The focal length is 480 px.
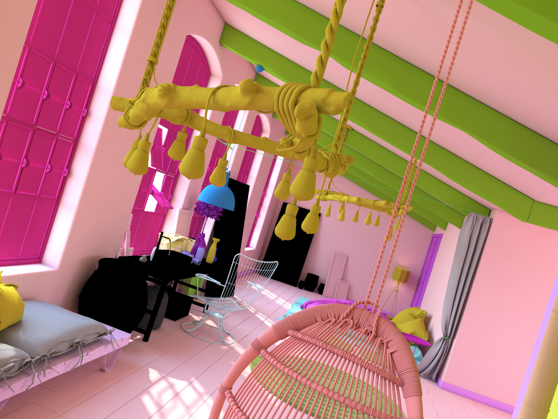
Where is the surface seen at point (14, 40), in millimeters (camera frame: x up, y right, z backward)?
(1193, -1812, -3309)

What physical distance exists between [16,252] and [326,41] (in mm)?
3715

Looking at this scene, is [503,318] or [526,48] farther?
[503,318]

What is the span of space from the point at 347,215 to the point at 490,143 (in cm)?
986

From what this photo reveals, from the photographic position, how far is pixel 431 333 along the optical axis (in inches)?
376

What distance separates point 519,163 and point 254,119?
237 inches

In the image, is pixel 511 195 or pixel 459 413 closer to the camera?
pixel 511 195

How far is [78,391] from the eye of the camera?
153 inches

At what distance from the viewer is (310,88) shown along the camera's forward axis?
1.70m

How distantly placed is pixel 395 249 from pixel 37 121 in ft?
36.4

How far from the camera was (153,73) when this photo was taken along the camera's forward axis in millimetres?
2958

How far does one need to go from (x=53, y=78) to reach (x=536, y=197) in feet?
17.4

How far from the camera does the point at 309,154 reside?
232 centimetres

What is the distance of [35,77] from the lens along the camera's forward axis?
3.89 meters

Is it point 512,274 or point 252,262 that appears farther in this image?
point 252,262

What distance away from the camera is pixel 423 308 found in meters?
11.3

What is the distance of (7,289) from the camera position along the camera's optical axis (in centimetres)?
351

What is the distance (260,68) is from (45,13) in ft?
10.5

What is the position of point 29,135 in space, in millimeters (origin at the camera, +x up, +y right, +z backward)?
(660, -2073, -4019)

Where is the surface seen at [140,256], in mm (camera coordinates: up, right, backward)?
(-522, -1766, -6152)

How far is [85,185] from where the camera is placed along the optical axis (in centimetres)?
464

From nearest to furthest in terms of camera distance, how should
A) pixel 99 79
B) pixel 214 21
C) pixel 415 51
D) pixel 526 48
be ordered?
pixel 526 48, pixel 415 51, pixel 99 79, pixel 214 21

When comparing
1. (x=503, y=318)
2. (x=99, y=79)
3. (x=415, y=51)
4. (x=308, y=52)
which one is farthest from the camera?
(x=503, y=318)
